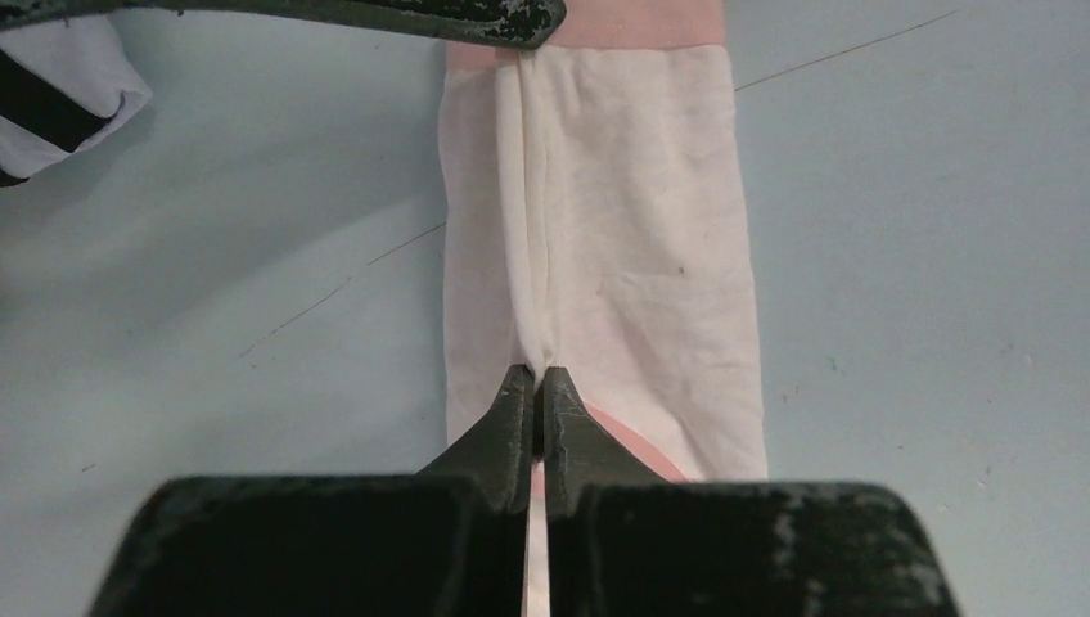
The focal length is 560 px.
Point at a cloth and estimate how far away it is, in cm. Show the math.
Pixel: (599, 283)
Edge pixels: (447, 249), (747, 236)
Apparent span = sqrt((747 - 447)^2 + (249 - 236)^2) = 300 px
Actual span ≈ 9.2 cm
Distance = focal length * actual span / apparent span = 560 * 9.2 / 300 = 17.2 cm
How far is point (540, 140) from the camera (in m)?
0.154
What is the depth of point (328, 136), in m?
0.188
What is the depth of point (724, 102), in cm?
15.5
